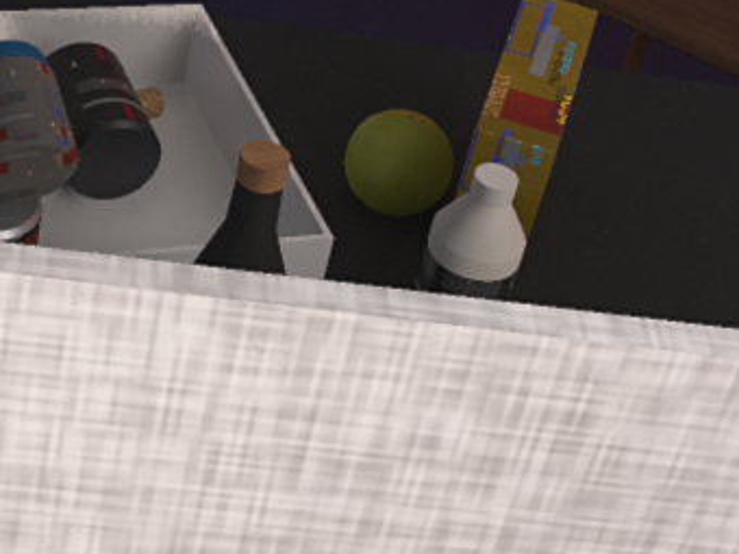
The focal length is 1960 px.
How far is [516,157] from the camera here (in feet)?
4.476

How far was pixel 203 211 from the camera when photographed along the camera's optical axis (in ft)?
4.854

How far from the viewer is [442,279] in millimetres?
1341

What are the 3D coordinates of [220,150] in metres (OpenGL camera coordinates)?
(-0.118, 0.100, -1.545)

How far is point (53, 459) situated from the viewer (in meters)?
0.872

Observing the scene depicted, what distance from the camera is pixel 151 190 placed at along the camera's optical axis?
1.487 meters

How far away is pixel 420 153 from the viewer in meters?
1.482

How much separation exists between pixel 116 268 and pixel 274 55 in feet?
2.869

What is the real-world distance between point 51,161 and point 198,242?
145mm

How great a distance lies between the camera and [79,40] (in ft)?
5.061

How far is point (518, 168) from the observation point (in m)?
1.369

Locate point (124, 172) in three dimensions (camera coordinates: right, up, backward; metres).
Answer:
(-0.182, 0.078, -1.450)
